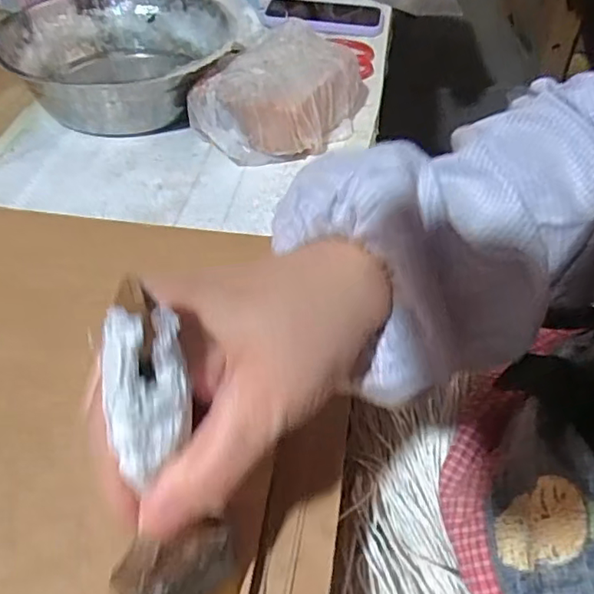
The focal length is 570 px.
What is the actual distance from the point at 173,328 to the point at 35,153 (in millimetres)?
453

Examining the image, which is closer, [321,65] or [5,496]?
[5,496]

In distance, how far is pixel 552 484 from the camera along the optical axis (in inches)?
11.18

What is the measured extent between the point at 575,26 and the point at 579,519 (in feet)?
6.505

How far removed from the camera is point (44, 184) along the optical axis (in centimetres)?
49.5

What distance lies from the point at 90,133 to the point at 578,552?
519 mm

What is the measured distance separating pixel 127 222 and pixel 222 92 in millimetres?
155

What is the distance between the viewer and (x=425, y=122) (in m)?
1.847

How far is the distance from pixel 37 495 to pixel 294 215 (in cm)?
18.9

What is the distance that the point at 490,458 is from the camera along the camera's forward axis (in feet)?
1.234

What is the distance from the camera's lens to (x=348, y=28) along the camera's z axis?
725 millimetres

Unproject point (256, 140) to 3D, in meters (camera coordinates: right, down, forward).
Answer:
(-0.037, -0.142, 0.518)

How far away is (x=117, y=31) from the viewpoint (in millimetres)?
653

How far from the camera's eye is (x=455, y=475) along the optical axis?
38.5 cm

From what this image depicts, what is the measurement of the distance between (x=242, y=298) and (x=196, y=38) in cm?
54.2

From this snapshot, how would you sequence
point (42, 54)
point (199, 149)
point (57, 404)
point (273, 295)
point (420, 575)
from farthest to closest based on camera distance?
point (42, 54) > point (199, 149) > point (420, 575) > point (57, 404) > point (273, 295)

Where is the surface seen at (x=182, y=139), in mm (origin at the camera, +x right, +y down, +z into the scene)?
(-114, -157, 563)

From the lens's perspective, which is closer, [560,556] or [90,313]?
[560,556]

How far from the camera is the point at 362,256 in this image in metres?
0.204

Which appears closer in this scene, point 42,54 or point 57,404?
point 57,404

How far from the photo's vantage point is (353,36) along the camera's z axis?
71.8cm

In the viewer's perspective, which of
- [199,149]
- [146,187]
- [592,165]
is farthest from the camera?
[199,149]

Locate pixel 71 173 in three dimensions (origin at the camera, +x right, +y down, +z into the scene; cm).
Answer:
(-20.5, -11.2, 51.0)
